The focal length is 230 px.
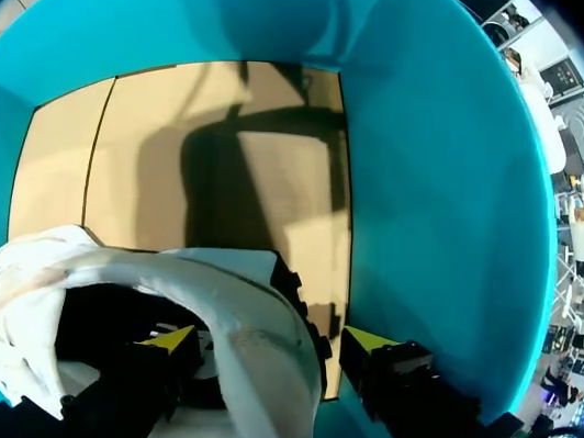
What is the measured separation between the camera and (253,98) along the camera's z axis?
0.17 m

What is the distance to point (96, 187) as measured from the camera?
0.14m

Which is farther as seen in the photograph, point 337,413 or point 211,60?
point 211,60

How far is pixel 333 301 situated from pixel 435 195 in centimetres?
10.5

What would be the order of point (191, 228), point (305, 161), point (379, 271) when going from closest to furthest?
point (379, 271) → point (191, 228) → point (305, 161)

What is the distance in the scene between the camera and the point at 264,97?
0.552 ft

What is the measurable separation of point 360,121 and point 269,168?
0.245ft

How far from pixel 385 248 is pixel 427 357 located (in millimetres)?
68

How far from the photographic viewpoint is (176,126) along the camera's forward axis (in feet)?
0.50

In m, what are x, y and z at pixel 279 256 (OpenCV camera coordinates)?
(-0.008, 0.024, 0.151)

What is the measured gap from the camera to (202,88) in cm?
16.1

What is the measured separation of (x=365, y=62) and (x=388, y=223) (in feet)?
0.38

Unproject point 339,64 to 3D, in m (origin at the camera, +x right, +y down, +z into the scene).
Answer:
(0.046, -0.140, 0.172)

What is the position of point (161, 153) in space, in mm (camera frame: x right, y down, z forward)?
(-95, -51, 149)

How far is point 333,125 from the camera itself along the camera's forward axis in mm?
175

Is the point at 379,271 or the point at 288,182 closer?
the point at 379,271

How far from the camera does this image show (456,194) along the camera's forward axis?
72 mm

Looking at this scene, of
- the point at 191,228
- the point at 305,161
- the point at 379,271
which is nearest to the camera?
the point at 379,271

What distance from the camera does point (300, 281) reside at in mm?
153

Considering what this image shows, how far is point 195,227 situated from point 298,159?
0.283ft

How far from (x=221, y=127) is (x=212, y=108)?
0.02 meters

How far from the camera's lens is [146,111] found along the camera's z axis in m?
0.15

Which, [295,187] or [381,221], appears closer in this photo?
[381,221]
